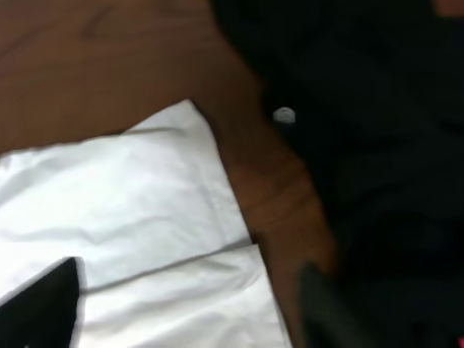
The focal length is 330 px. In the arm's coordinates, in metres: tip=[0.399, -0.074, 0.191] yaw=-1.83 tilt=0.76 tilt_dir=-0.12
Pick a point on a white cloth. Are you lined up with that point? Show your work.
White cloth: at (121, 201)
Spot straight below the gripper: (218, 278)
Error right in the image ≈ -0.090 m
Error up in the image ≈ 0.068 m
Image right, in the arm's axes = (cos(yaw), sin(yaw)) = (cos(-1.83), sin(-1.83)) = (-0.256, -0.967)
Image up, in the arm's axes = (-sin(yaw), cos(yaw)) = (0.967, -0.256)
Move = error right × image right + error up × image up = -0.090 × (-0.256, -0.967) + 0.068 × (0.967, -0.256) = (0.089, 0.070) m
Target = tip + move = (0.399, -0.074) + (0.089, 0.070) = (0.488, -0.004) m
Length of the move = √(0.089² + 0.070²) = 0.113 m
Lined up (within 0.02 m)? 0.113 ≥ 0.02, so no
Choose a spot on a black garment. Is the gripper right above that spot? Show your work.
Black garment: at (389, 74)
Spot straight below the gripper: (218, 278)
Error right in the image ≈ 0.139 m
Error up in the image ≈ 0.152 m
Image right, in the arm's axes = (cos(yaw), sin(yaw)) = (cos(-1.83), sin(-1.83)) = (-0.256, -0.967)
Image up, in the arm's axes = (-sin(yaw), cos(yaw)) = (0.967, -0.256)
Move = error right × image right + error up × image up = 0.139 × (-0.256, -0.967) + 0.152 × (0.967, -0.256) = (0.111, -0.173) m
Target = tip + move = (0.399, -0.074) + (0.111, -0.173) = (0.510, -0.247) m
Length of the move = √(0.111² + (-0.173)²) = 0.206 m
Lined up (within 0.02 m)? 0.206 ≥ 0.02, so no
